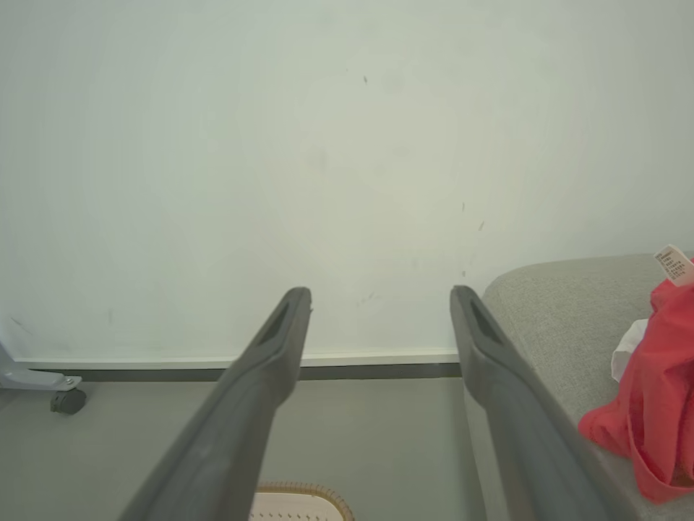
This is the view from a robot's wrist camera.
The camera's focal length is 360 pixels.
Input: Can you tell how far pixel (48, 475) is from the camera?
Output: 68.0 centimeters
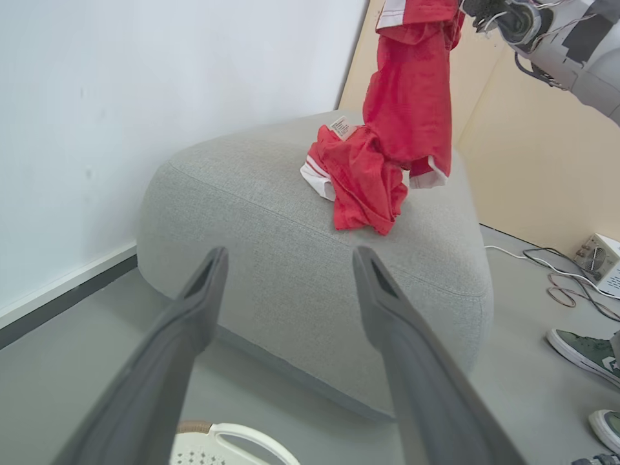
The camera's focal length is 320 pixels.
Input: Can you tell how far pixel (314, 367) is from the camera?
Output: 45.4 centimeters
